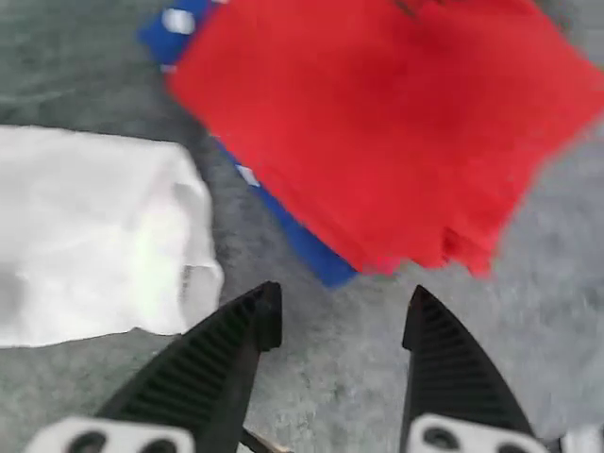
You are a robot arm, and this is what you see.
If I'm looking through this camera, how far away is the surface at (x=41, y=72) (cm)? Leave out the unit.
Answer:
22
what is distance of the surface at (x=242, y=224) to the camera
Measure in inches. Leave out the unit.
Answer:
10
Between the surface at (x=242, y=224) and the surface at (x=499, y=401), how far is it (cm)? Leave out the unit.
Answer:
18
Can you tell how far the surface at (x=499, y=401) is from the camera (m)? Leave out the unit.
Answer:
0.08
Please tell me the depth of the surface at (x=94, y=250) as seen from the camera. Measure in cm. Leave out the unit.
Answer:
22
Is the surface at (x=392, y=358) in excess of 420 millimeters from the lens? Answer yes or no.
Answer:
no
